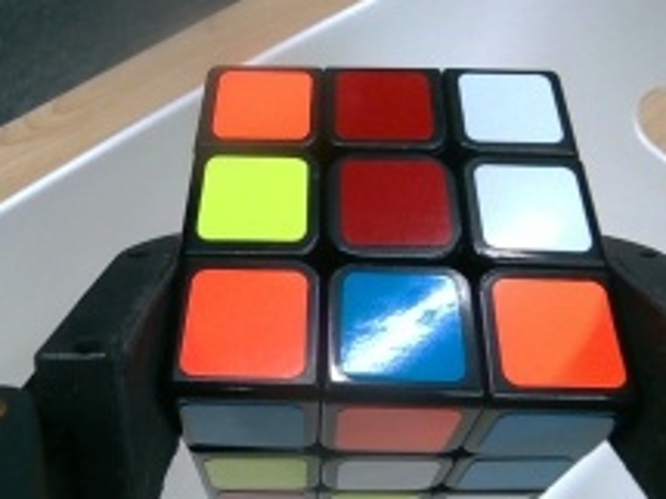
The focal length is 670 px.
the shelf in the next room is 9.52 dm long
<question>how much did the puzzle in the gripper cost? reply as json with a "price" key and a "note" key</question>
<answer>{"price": null, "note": "can't tell the price from a photo"}</answer>
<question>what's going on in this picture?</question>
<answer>a scrambled rubik's cube is held between two black gripper fingers above a pale surface.</answer>
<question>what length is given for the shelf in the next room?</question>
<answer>the shelf is given as 9.52 dm long.</answer>
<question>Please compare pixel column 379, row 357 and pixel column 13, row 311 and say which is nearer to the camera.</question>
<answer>Pixel column 379, row 357.</answer>
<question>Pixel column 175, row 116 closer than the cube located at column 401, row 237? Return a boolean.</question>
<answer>False</answer>
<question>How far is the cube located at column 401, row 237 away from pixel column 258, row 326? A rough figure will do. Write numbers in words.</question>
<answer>Two centimetres.</answer>
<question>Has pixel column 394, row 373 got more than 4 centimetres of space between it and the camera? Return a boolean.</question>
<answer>True</answer>
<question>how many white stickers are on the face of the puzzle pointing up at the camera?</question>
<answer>two of them</answer>
